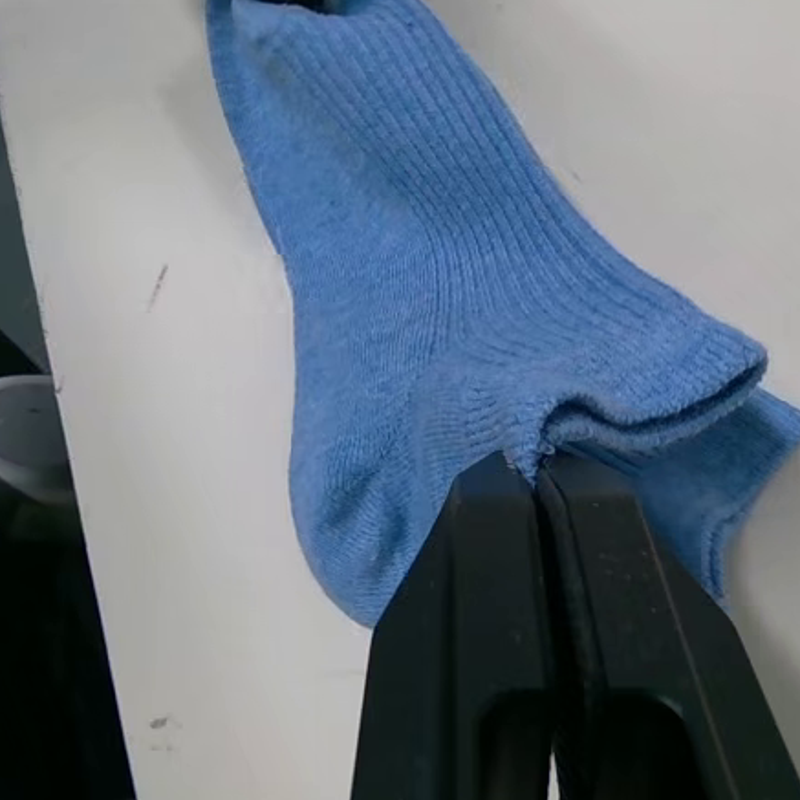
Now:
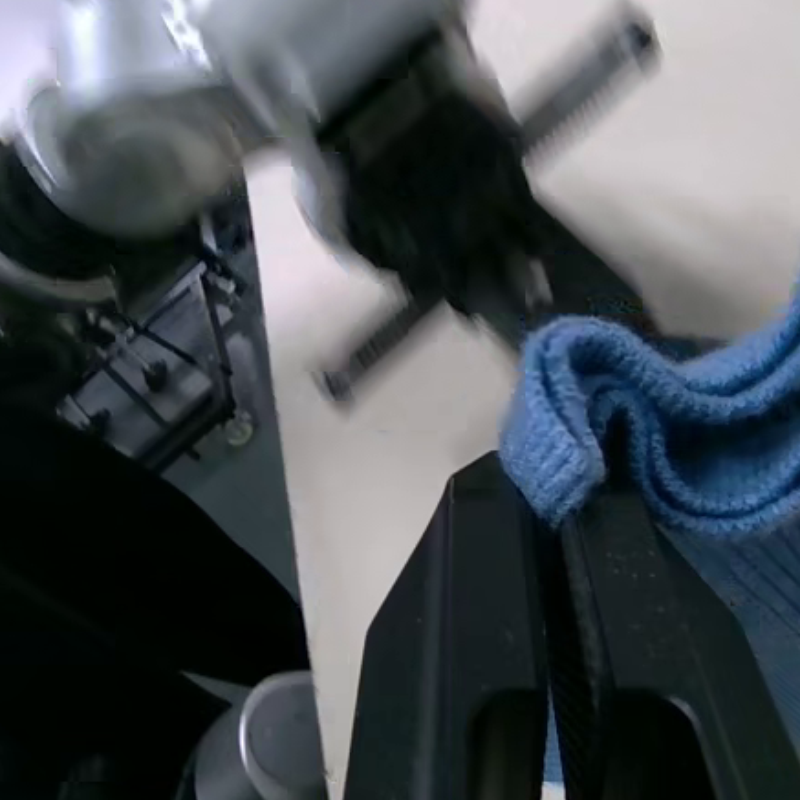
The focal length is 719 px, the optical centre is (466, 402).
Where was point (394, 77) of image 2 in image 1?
out of view
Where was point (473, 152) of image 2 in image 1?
out of view
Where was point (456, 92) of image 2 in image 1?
out of view
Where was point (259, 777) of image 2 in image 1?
out of view
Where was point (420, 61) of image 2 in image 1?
out of view
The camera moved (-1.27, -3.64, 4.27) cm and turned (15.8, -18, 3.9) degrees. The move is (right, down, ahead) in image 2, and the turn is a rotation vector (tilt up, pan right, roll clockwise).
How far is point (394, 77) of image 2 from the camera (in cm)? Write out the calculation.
In image 1: out of view, so can't triangulate
Estimated depth ≈ 13.9 cm
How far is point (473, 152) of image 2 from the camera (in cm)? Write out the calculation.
In image 1: out of view, so can't triangulate
Estimated depth ≈ 15.7 cm
